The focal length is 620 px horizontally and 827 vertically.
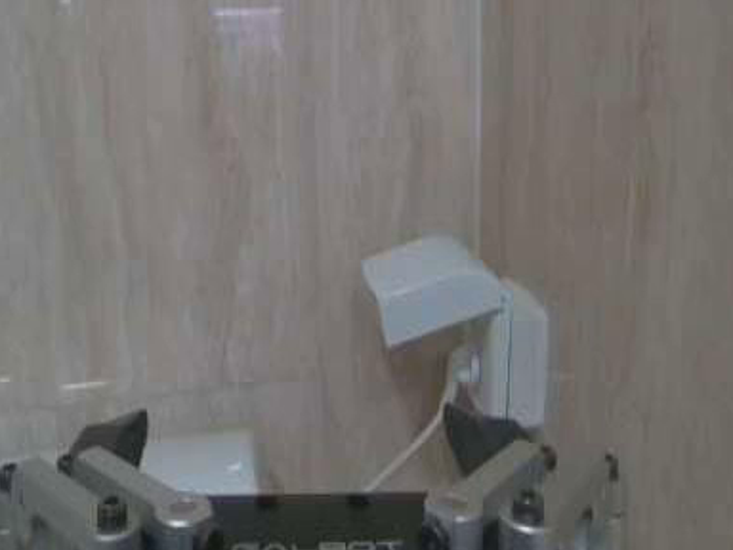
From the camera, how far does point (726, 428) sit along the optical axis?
0.413 metres

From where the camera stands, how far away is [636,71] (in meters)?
0.464

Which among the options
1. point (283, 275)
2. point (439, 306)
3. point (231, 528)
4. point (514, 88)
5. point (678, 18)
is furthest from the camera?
point (283, 275)

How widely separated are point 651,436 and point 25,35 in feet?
1.998

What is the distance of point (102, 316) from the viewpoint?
0.635 metres

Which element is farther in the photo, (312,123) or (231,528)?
(312,123)

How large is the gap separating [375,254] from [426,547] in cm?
55.4

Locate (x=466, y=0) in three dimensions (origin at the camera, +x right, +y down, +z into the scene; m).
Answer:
(0.103, -0.220, 0.669)

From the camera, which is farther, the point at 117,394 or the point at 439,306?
the point at 117,394

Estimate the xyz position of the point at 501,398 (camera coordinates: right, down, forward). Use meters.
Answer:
(0.120, 0.084, 0.597)

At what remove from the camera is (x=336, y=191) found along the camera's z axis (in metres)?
0.672

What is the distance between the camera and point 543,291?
1.966 feet

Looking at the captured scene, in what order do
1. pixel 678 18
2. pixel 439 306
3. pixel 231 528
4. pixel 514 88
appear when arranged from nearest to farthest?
pixel 231 528, pixel 678 18, pixel 439 306, pixel 514 88

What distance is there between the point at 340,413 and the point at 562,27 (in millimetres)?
381

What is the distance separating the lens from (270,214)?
65.9 cm

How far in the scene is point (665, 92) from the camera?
44.1 cm

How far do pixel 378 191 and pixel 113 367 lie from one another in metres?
0.326

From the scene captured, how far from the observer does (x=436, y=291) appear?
22.41 inches

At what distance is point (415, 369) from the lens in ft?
2.400

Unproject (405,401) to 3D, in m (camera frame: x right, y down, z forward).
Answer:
(0.041, 0.109, 0.735)

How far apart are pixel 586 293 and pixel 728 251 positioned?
0.140 metres

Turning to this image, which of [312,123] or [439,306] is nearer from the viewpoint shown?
[439,306]

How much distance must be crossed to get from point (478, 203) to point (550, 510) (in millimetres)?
576
